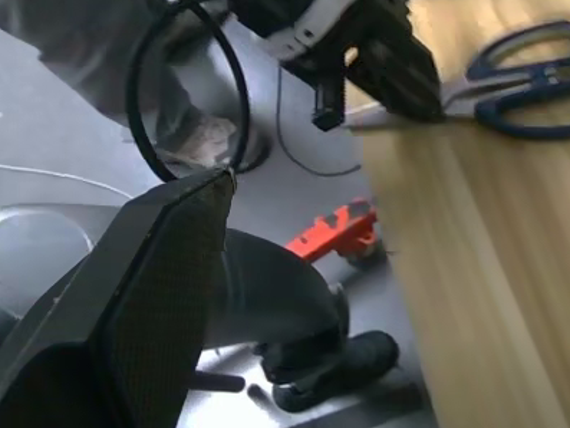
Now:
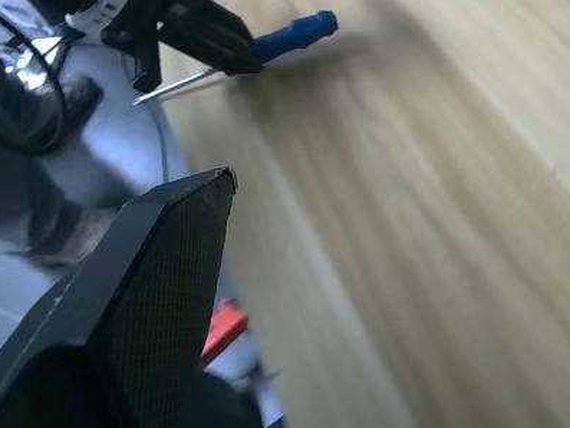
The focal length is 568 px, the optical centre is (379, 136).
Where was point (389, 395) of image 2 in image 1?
[500, 296]
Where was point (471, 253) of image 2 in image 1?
out of view
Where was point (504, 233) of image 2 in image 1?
out of view
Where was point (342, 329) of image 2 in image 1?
[461, 229]
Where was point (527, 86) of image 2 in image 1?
out of view
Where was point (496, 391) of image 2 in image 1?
out of view
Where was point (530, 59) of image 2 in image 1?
out of view
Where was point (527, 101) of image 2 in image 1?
out of view
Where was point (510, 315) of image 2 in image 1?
out of view
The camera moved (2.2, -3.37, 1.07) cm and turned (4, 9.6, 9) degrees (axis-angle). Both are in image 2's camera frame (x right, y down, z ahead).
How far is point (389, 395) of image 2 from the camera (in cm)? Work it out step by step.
In image 1: (500, 296)
Lens distortion: small
Corrected for the turn = (500, 296) rotated by (-4, -9.6, -9) degrees = (431, 321)
Shift in y = 321 − 395 = -74 px
Pixels from centre = 321 − 136 = 185 px
Depth = (focal length × move down − pixels from centre × move ahead) ÷ shift = (568 × (-3.37) − 185 × 1.07) ÷ (-74) = (-1914.16 − 197.95) ÷ (-74) = -2112.11 ÷ (-74) = 28.5 cm
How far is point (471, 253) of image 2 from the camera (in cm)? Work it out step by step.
In image 1: out of view, so can't triangulate
Depth ≈ 31.3 cm
